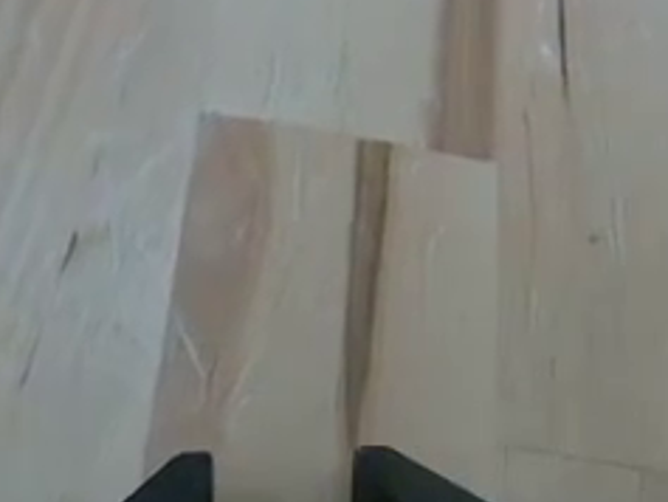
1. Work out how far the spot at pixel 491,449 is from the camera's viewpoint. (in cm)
12.0 cm.
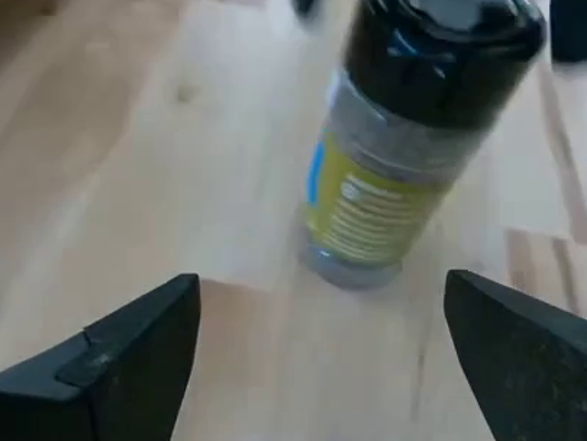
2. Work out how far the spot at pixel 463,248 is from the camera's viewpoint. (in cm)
20.1 cm.
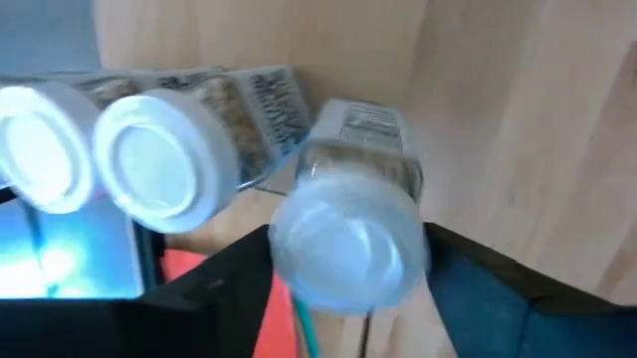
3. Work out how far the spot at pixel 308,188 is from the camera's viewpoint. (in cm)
8.4 cm.
